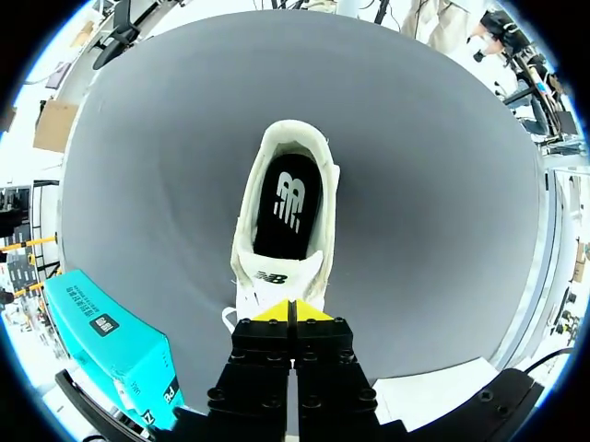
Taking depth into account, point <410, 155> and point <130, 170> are four hundred fifty-five millimetres apart.
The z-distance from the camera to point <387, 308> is two hundred forty millimetres.
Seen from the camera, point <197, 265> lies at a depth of two hundred fifty-one millimetres.
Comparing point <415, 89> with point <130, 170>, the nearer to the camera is point <415, 89>.
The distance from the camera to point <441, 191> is two hundred twenty-one millimetres.
